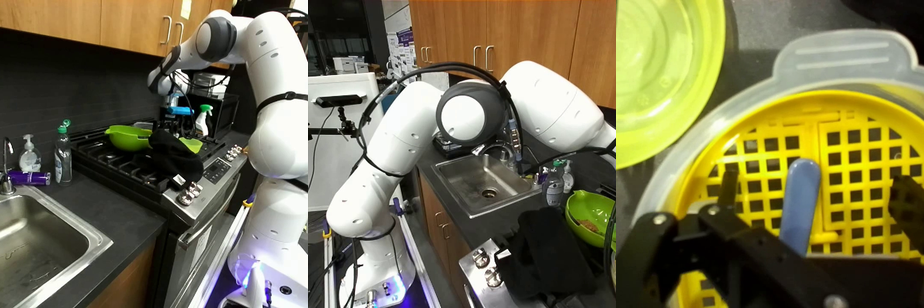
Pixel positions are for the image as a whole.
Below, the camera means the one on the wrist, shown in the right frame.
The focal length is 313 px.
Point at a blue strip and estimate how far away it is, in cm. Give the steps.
Location: (801, 205)
Edges: (783, 204), (815, 209)
Size in the image = √((815 − 783)² + (209 − 204)²) = 32 px
Physical size ≈ 1.7 cm
Distance from the camera = focal length × physical size / size in the image = 313 × 1.7 / 32 = 16.6 cm
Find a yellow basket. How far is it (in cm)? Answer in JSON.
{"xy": [827, 98], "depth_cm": 15.2}
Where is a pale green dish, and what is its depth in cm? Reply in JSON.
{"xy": [707, 81], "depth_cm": 13.6}
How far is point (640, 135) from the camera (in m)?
0.161
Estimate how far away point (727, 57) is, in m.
0.176
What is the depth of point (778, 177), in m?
0.165
